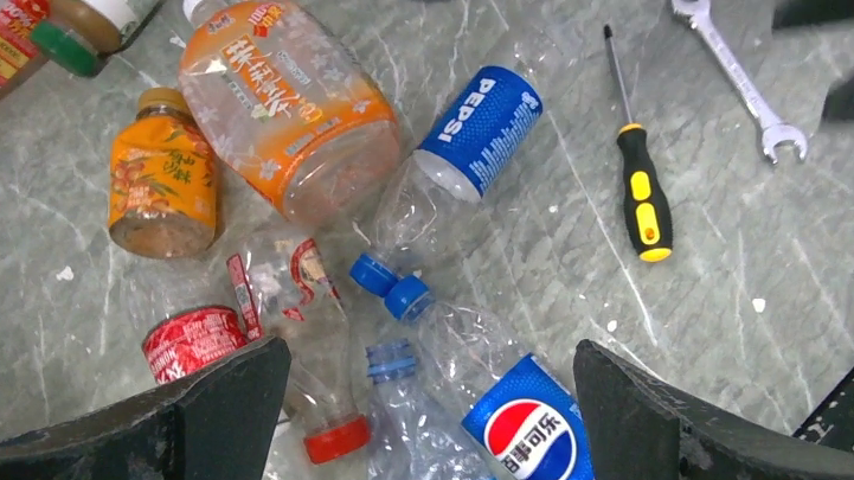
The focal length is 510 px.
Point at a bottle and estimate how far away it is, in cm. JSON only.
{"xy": [293, 112], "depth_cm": 32.3}
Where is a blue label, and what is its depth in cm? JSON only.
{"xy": [477, 135], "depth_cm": 33.1}
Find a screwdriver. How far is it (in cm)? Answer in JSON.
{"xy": [644, 202], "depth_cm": 34.9}
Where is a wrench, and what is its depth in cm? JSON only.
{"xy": [781, 133], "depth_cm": 38.3}
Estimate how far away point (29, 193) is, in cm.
38.8
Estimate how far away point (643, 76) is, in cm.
40.3
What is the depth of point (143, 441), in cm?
8.0
